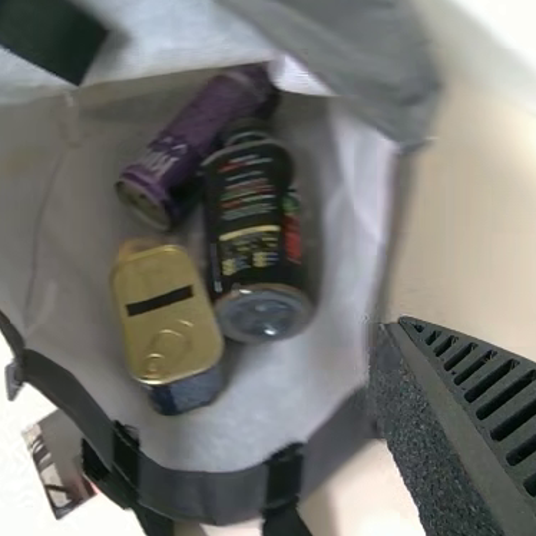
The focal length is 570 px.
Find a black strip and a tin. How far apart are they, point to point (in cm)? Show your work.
Black strip: at (179, 294), depth ≈ 34.7 cm
Tin: at (174, 340), depth ≈ 32.9 cm
Gap across the image ≈ 2.7 cm
Depth gap = 34.7 - 32.9 = 1.8 cm
Distance = √(gap across the image² + depth gap²) = √(2.7² + 1.8²) = 3.2 cm
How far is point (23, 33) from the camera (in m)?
0.17
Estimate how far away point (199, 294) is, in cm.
34.5
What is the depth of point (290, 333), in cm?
35.7
